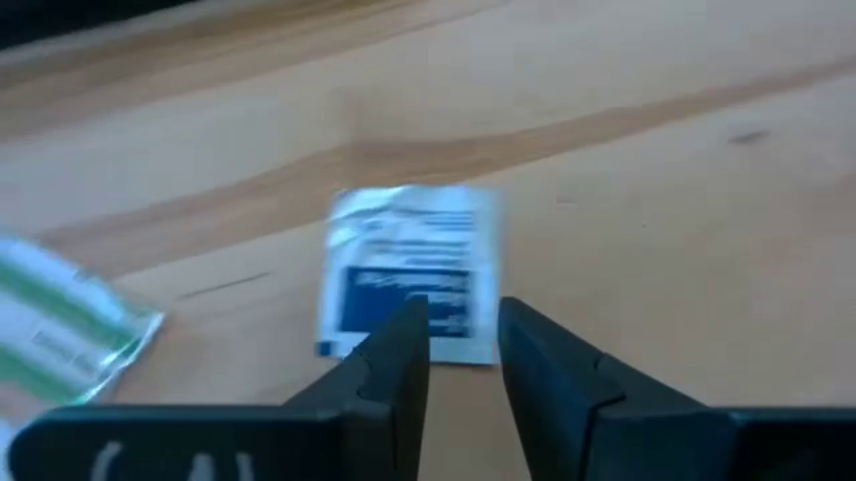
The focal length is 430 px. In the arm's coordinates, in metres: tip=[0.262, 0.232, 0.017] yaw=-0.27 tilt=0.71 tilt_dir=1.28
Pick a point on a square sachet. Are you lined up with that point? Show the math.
Square sachet: at (407, 271)
Spot straight below the gripper: (466, 328)
Offset right in the picture ≈ -0.016 m
Offset up in the picture ≈ 0.016 m
Picture right, in the arm's axes = (cos(yaw), sin(yaw)) = (cos(-0.27), sin(-0.27)) = (0.964, -0.267)
Picture up, in the arm's axes = (-sin(yaw), cos(yaw)) = (0.267, 0.964)
Move = offset right × picture right + offset up × picture up = -0.016 × (0.964, -0.267) + 0.016 × (0.267, 0.964) = (-0.011, 0.020) m
New position = tip + move = (0.262, 0.232) + (-0.011, 0.020) = (0.251, 0.252) m
Distance to move = √((-0.011)² + 0.020²) = 0.023 m
Lined up (within 0.02 m)? 0.023 ≥ 0.02, so no
